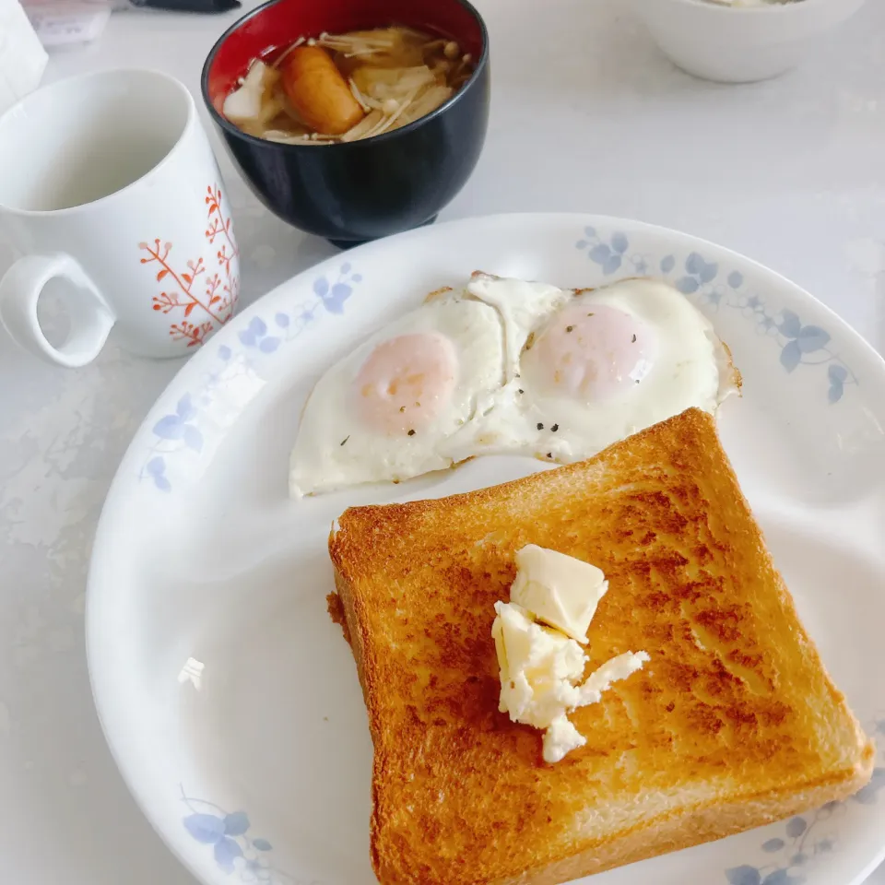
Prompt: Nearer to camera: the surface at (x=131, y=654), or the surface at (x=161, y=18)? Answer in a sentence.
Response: Out of the surface at (x=131, y=654) and the surface at (x=161, y=18), closest to the camera is the surface at (x=131, y=654).

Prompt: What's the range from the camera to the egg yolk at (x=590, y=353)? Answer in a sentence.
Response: In this image, the depth of the egg yolk at (x=590, y=353) is roughly 38.1 cm.

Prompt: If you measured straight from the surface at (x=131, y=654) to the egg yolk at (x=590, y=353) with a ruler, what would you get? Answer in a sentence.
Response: distance from the surface at (x=131, y=654) to the egg yolk at (x=590, y=353) is roughly 16.5 cm

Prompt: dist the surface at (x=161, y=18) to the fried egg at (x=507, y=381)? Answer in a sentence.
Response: The real-world distance between the surface at (x=161, y=18) and the fried egg at (x=507, y=381) is approximately 27.2 cm.

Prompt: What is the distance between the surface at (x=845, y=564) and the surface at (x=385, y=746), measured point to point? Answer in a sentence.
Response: Taking depth into account, the surface at (x=845, y=564) and the surface at (x=385, y=746) are 13.8 cm apart.

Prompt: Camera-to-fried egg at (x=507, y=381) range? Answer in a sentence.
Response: In camera coordinates, the fried egg at (x=507, y=381) has a depth of 38.5 cm.

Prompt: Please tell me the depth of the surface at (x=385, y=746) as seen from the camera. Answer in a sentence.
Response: Looking through the camera, the surface at (x=385, y=746) is about 32.8 cm away.

